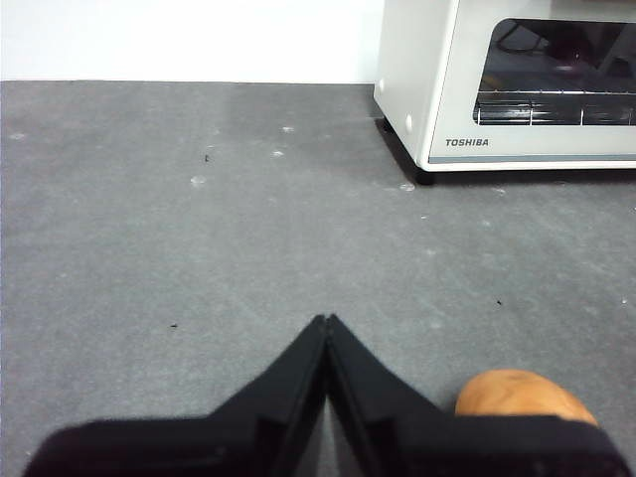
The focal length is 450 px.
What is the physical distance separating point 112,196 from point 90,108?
0.802ft

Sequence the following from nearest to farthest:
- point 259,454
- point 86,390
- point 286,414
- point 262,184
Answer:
point 259,454 → point 286,414 → point 86,390 → point 262,184

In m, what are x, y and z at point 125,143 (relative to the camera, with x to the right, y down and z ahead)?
(-0.222, -0.106, 0.505)

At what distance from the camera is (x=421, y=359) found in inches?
10.82

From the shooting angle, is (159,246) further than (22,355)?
Yes

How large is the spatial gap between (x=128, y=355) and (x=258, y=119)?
1.296ft

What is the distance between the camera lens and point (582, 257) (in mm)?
369

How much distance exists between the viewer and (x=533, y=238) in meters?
0.39

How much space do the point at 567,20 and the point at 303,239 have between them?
0.28 meters

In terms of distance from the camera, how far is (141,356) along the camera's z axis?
26.6 cm

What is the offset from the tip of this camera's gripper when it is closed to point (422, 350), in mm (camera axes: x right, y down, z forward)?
(59, 39, 157)

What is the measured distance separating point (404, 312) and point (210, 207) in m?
0.20

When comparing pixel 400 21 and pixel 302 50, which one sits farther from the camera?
pixel 302 50

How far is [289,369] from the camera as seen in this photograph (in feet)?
0.32

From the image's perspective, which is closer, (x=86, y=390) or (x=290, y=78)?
(x=86, y=390)

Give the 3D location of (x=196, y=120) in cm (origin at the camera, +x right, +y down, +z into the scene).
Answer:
(-16.4, -15.0, 57.3)

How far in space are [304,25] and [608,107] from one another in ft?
1.48

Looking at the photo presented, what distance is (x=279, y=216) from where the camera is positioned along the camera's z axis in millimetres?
399

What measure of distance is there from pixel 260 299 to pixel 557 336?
0.650ft

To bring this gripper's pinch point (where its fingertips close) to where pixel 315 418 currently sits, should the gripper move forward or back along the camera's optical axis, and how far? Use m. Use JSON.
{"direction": "back", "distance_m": 0.020}

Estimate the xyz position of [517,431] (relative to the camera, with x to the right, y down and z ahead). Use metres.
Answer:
(0.023, 0.023, 0.054)

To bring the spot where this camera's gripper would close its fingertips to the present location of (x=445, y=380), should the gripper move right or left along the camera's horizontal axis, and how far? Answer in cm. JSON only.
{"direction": "right", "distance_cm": 6.9}

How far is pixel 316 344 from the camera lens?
0.11 meters

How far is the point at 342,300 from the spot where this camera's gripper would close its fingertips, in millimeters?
192

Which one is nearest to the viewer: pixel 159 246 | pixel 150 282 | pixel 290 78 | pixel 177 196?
pixel 150 282

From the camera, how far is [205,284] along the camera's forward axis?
1.050 feet

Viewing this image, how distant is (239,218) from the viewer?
15.51 inches
